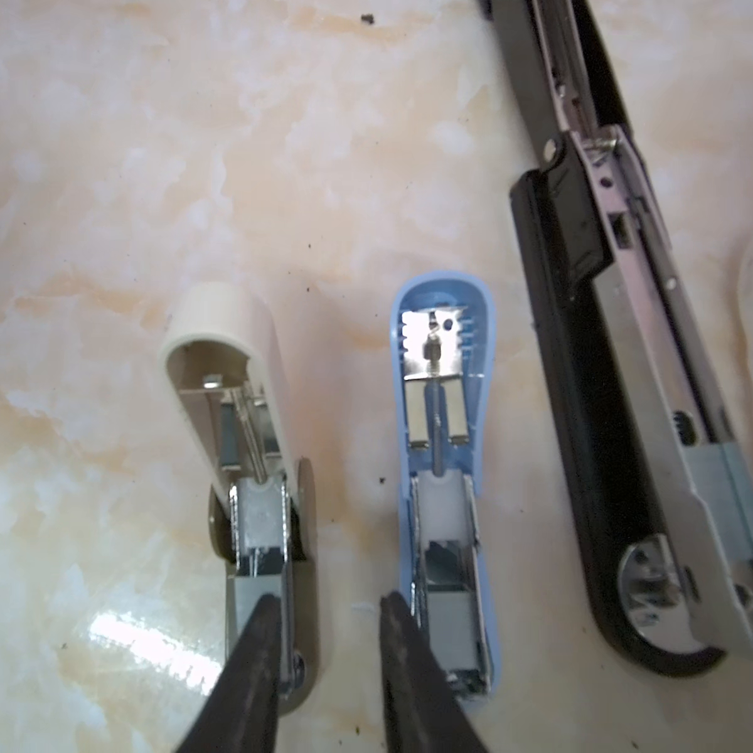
For the small white stapler at <244, 469> to have a larger x coordinate than the long black stapler at <642, 391>, which way must the x-axis increase across the image: right or left? Answer: left
From the camera's view, which side of the small blue stapler at <443, 469> faces away from the small white stapler at <244, 469>, right or left, so a sideways reach there won't hit the small white stapler at <244, 469>? Answer: right
If the picture were mirrored horizontally, on which side of the small blue stapler at <443, 469> would the long black stapler at <642, 391> show up, left or right? Answer: left
